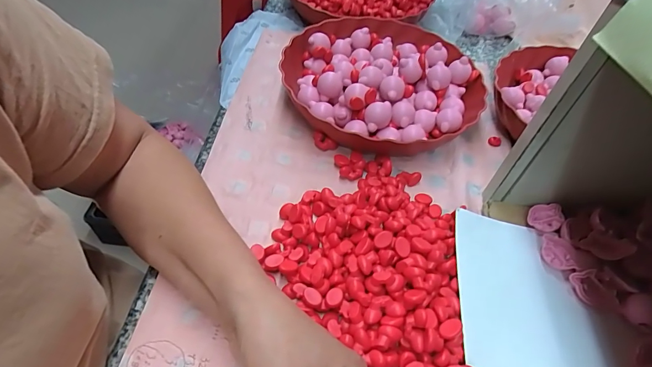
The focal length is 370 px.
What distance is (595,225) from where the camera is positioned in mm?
336

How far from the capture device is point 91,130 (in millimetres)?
261

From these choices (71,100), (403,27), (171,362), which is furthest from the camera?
(403,27)

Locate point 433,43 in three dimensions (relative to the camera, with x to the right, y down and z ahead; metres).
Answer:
(0.147, -0.191, 0.508)

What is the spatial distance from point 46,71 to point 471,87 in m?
0.42

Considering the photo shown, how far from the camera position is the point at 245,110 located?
453mm

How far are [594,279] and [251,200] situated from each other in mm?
313

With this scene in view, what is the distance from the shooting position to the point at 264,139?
0.43 metres

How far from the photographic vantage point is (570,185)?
0.34 m

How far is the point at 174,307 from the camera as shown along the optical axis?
0.30m

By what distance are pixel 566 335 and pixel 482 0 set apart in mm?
508

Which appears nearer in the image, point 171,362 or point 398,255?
point 171,362

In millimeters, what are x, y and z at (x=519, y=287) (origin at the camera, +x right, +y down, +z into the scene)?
(167, 89, 322)

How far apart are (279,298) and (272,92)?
30.2cm

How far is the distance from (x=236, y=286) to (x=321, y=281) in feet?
0.28

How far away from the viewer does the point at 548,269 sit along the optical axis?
0.33 m

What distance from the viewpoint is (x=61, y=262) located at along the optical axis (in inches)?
7.98

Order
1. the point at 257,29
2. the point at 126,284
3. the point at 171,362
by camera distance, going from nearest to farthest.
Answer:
the point at 171,362 → the point at 126,284 → the point at 257,29

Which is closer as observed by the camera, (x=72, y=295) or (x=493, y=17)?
(x=72, y=295)

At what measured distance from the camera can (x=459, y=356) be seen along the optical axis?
0.909ft

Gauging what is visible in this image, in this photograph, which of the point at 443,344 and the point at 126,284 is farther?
the point at 126,284

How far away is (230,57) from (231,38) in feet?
0.19

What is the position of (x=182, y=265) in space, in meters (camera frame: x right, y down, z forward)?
(-0.107, 0.061, 0.279)
